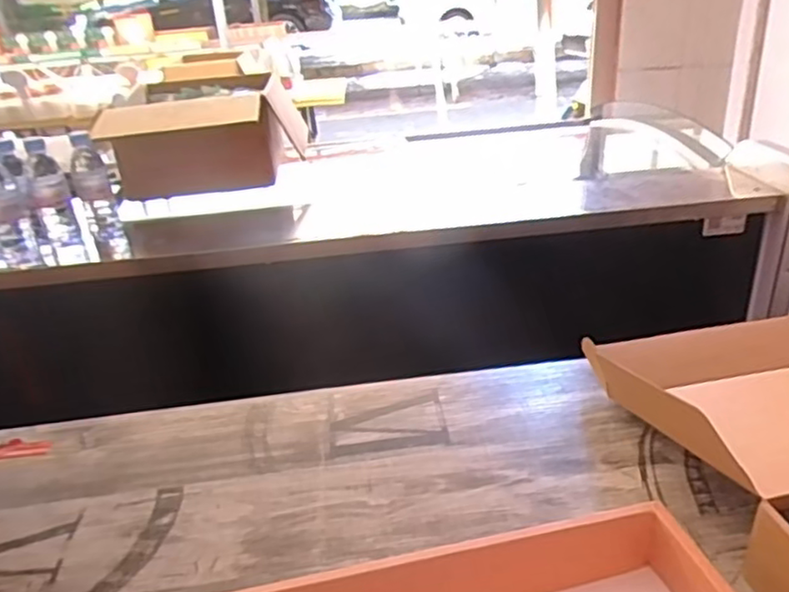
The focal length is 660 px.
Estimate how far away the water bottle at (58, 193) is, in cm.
115.8
